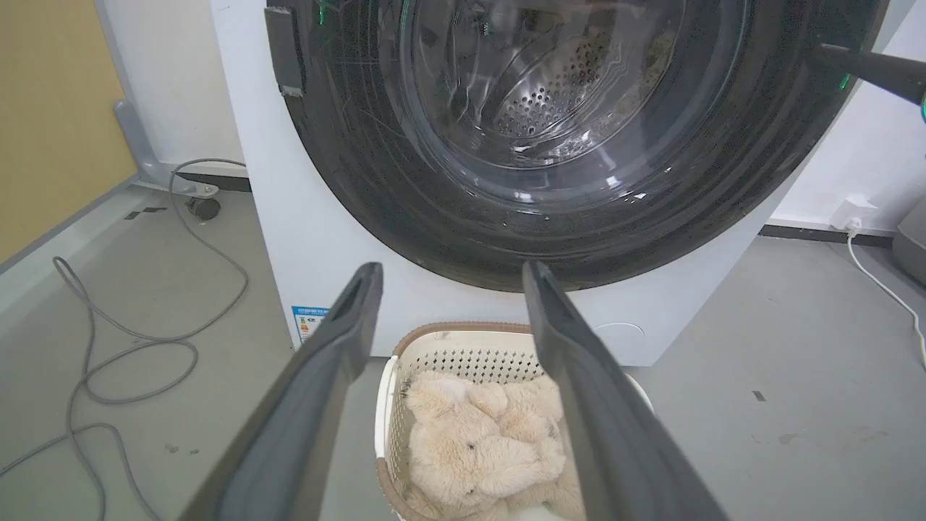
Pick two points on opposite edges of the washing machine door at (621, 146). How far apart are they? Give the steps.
Real size ≈ 48.0 cm
Opposite edges: (303, 146), (814, 146)
Apparent size = 814 - 303 = 511 px
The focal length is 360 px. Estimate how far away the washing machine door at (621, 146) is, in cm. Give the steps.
Distance from the camera = focal length * real size / apparent size = 360 * 48.0 / 511 = 33.8 cm
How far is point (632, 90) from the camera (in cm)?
37.5
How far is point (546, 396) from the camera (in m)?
0.49
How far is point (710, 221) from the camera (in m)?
0.38
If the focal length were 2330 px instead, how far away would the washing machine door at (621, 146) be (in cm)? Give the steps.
Distance from the camera = focal length * real size / apparent size = 2330 * 48.0 / 511 = 218.9 cm
